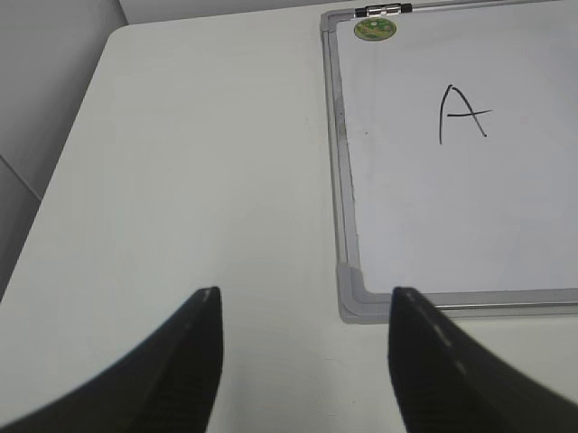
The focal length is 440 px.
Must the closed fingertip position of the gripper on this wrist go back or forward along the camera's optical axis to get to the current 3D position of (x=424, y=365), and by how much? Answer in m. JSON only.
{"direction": "back", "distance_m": 0.028}

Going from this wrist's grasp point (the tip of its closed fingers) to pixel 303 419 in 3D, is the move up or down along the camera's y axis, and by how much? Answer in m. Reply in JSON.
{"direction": "down", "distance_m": 0.125}

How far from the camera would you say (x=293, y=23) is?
66.1 centimetres

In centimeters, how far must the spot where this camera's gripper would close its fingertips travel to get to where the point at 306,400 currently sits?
24.4

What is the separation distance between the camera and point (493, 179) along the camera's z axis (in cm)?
43.9

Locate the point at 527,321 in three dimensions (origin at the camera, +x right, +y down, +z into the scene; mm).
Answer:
(190, 95, 357)

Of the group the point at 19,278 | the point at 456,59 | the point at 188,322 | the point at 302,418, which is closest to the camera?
the point at 188,322

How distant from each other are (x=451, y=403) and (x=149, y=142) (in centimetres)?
50.4

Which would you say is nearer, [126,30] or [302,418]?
[302,418]

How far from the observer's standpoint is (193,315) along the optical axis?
103 mm

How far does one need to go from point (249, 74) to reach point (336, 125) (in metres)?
0.16

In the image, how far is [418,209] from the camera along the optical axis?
427 millimetres

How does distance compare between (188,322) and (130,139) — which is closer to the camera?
(188,322)

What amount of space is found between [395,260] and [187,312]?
1.039ft

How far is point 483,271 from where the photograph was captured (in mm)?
381

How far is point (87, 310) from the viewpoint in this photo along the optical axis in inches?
15.77

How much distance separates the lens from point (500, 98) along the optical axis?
1.647 feet

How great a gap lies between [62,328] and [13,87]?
313mm

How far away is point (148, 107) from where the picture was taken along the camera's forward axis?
57.1cm

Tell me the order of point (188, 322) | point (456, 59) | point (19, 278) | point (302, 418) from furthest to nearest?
point (456, 59)
point (19, 278)
point (302, 418)
point (188, 322)

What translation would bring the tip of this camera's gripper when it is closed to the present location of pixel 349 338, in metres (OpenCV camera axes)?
(0.047, 0.076, 0.242)

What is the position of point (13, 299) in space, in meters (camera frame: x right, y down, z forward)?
(-0.255, 0.090, 0.415)

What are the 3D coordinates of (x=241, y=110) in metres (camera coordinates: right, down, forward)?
(-0.059, -0.114, 0.551)

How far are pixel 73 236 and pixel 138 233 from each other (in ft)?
0.22

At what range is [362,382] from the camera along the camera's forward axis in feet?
1.11

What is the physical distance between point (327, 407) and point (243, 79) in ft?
1.36
